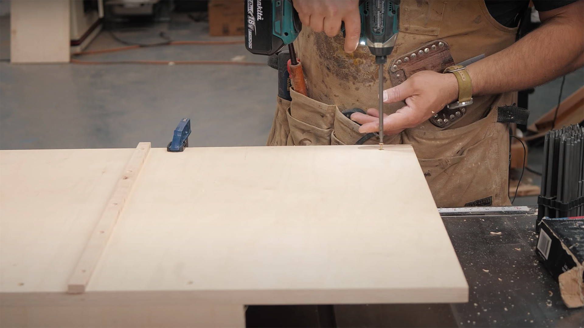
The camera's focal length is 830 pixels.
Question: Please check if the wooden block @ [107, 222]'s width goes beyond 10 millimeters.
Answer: Yep

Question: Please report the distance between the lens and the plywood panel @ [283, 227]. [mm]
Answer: 1117

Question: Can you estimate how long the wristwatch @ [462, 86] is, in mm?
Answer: 70

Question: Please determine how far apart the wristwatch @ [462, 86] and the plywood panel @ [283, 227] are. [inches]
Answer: 18.1

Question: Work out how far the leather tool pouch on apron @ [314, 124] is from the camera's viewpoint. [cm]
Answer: 153.4

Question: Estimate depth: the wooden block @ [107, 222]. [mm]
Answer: 1120

